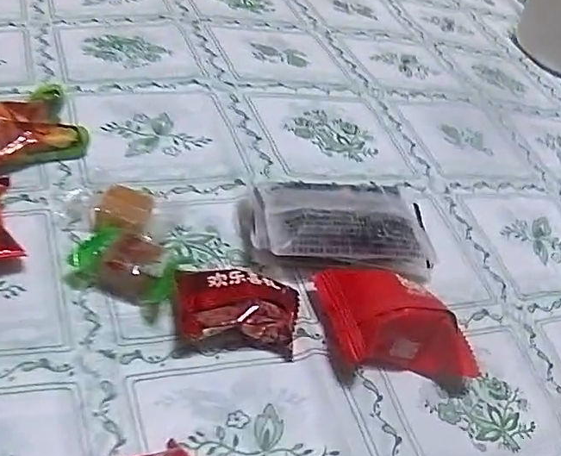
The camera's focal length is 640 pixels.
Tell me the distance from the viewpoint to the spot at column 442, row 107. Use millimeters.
Around 428 millimeters.

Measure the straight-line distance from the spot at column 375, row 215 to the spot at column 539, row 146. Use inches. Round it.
Around 8 inches.

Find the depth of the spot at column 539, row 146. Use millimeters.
Around 437 millimeters.

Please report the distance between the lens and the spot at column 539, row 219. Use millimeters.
Around 367 millimeters.

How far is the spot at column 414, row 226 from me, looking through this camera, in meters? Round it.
Around 0.30 meters.

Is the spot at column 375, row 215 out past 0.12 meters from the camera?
Yes.

